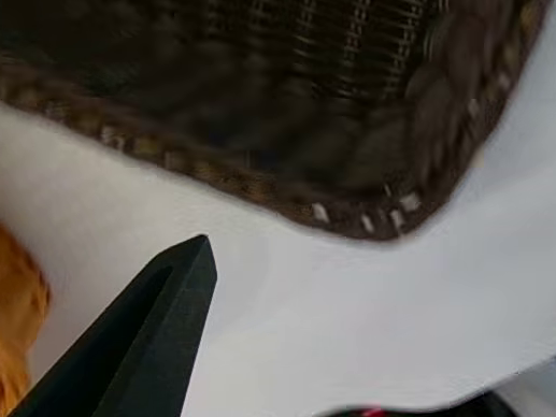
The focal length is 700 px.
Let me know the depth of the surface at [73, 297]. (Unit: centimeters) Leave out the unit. 40.5
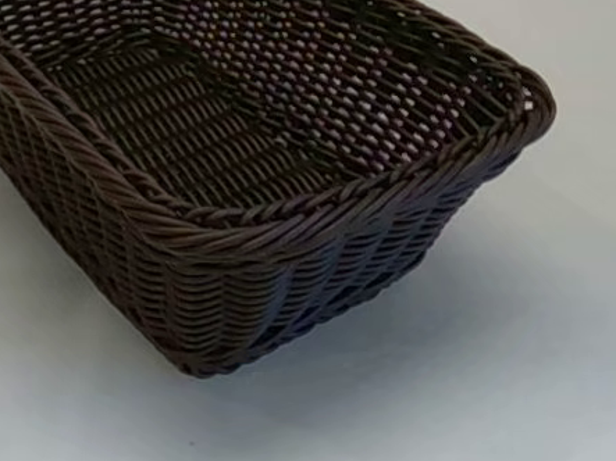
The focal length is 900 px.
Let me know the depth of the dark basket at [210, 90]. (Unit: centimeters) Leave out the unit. 50.1
